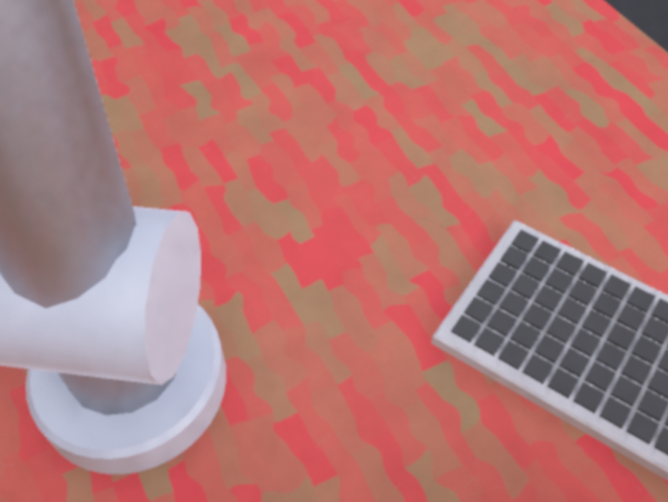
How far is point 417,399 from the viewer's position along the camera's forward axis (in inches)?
21.31

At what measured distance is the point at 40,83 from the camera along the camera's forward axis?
1.006ft

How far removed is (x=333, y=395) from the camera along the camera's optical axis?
0.55 m

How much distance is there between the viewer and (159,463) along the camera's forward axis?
51.3cm

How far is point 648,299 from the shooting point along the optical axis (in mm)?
565

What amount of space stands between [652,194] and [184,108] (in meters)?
0.43

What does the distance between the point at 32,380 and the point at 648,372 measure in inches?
16.50

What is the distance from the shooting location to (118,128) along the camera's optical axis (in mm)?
704

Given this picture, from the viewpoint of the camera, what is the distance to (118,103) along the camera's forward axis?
72.3 centimetres

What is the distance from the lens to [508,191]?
65.1 centimetres

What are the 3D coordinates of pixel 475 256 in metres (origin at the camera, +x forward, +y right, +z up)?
(0.612, 0.113, -0.004)

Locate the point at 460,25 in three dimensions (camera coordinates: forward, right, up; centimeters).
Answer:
(78.4, 13.2, 23.5)

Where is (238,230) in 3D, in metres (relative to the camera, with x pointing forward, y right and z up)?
(0.632, -0.079, 0.017)

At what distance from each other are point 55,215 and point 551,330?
35.4 centimetres

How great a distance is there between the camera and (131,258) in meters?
0.40
